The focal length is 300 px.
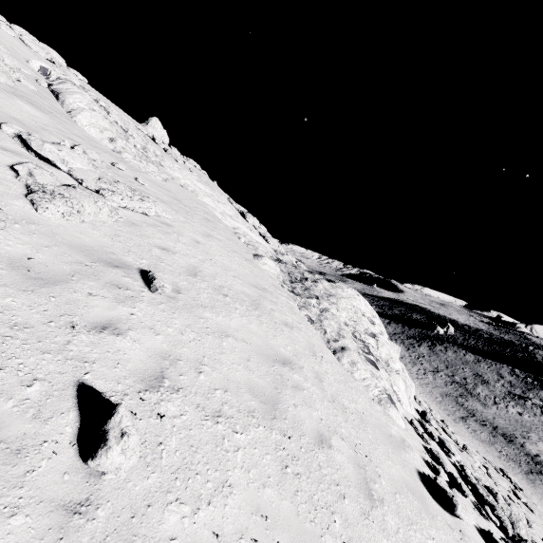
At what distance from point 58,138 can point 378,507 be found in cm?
1363

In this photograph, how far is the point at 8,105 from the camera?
388 inches

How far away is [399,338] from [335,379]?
62211 millimetres

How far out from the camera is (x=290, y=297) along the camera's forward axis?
42.7 ft

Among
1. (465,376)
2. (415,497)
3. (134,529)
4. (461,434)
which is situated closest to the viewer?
(134,529)

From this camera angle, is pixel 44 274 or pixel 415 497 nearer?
pixel 44 274

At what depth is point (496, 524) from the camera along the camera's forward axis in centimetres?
877

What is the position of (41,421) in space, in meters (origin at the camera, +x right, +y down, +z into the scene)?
(-2.29, 1.50, 2.94)

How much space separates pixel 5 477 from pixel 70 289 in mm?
2921

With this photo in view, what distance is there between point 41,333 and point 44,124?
10.3 m

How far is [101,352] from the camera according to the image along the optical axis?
410 centimetres

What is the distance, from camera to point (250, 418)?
485cm

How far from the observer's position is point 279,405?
564cm

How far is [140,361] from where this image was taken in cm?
442

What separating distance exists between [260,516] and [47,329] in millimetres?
3537

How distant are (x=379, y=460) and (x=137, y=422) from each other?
18.7 feet

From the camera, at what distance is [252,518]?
3.45 metres

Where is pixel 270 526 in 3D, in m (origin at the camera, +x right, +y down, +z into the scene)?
(-0.02, 3.03, 3.50)

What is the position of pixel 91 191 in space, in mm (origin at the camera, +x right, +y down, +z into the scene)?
(-4643, -2052, 7844)

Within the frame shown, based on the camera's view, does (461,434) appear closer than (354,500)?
No

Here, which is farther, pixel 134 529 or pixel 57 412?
pixel 57 412

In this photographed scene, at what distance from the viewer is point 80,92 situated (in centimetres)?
1543

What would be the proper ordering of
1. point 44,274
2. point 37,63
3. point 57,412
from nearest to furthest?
point 57,412 < point 44,274 < point 37,63
